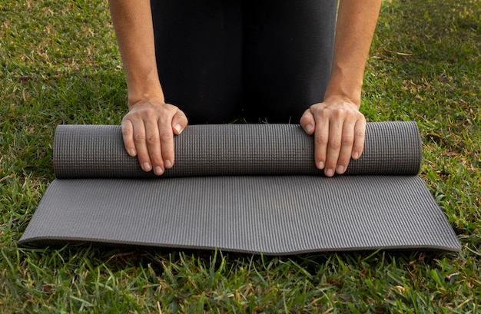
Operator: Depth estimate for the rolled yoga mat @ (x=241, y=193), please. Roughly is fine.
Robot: 127 centimeters
